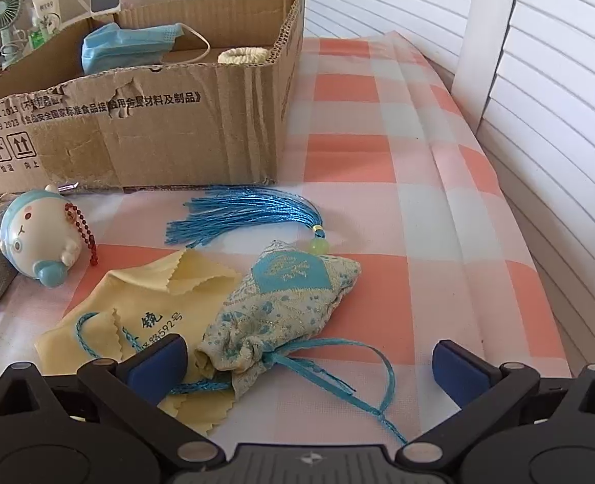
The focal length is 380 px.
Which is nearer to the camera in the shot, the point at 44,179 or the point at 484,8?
the point at 44,179

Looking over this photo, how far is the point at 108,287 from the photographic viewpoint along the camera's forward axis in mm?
165

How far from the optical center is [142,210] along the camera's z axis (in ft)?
0.698

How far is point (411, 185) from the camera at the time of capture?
0.222 metres

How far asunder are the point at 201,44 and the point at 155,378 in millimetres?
377

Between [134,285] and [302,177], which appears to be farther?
[302,177]

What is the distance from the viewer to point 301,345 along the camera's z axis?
146mm

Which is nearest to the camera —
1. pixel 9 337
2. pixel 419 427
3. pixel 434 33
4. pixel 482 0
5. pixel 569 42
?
pixel 419 427

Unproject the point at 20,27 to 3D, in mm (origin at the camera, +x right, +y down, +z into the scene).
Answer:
(-634, -490, 589)

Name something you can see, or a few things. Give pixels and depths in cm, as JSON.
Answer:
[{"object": "cardboard box", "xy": [160, 127], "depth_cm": 18.7}, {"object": "yellow cloth", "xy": [145, 306], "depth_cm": 16.2}, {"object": "floral sachet", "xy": [283, 306], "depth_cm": 14.5}]

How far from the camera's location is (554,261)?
282 mm

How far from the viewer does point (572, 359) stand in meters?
0.273

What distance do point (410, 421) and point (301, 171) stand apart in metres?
0.156

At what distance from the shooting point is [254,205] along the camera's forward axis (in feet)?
0.680

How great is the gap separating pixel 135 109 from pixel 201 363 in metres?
0.132

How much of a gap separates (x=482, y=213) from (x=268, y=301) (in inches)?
5.50

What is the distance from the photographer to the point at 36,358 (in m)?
0.144

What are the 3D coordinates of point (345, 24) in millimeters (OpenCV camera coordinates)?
(83, -394, 606)
